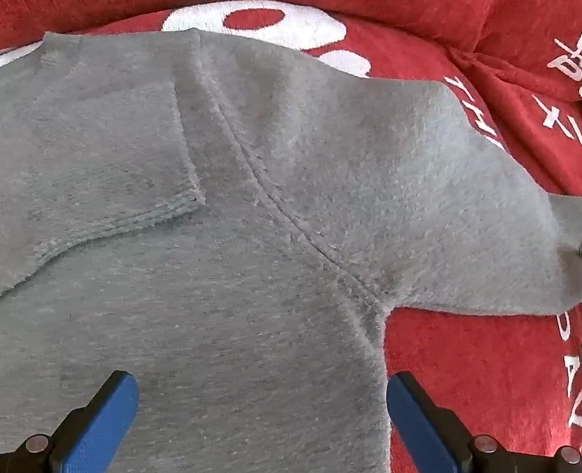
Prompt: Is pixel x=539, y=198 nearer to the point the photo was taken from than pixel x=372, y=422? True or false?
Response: false

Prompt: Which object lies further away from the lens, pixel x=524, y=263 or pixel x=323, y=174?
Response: pixel x=524, y=263

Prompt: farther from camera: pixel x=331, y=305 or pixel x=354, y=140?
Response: pixel x=354, y=140

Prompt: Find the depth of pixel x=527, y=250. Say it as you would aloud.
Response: eighteen centimetres

